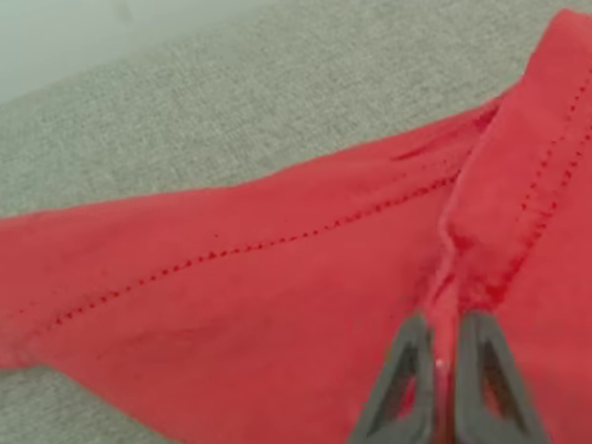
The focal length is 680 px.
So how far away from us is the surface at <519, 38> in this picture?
21.1 centimetres
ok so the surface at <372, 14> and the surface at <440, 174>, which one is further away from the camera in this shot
The surface at <372, 14>
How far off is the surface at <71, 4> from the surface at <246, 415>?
29.8 centimetres
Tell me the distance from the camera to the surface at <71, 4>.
37.4 centimetres
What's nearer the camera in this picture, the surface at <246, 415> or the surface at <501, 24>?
The surface at <246, 415>
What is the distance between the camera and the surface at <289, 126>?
19.7 centimetres
